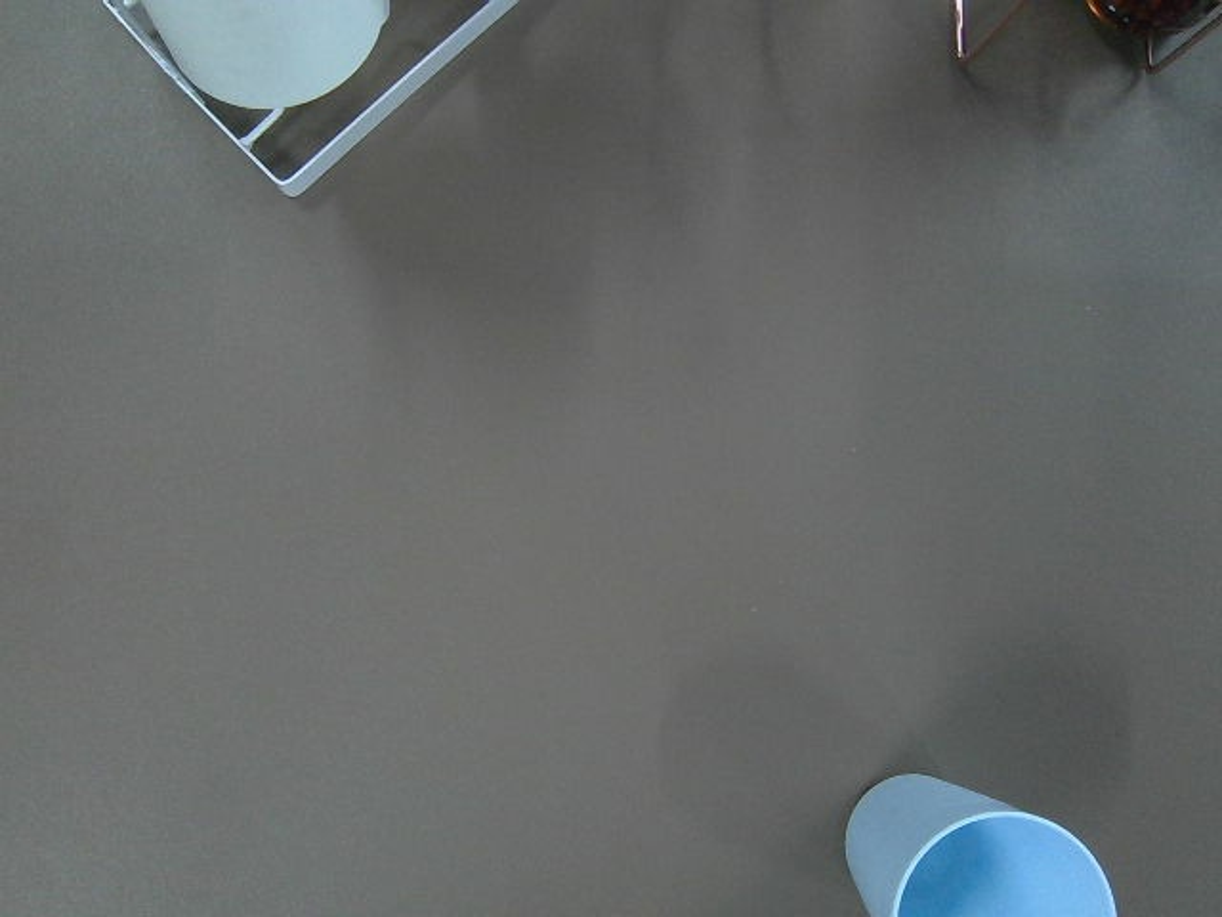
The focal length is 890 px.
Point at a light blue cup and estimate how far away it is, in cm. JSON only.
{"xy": [936, 874], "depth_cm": 36.8}
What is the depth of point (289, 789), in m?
0.359
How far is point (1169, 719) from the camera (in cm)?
38.4
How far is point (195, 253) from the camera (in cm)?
37.3
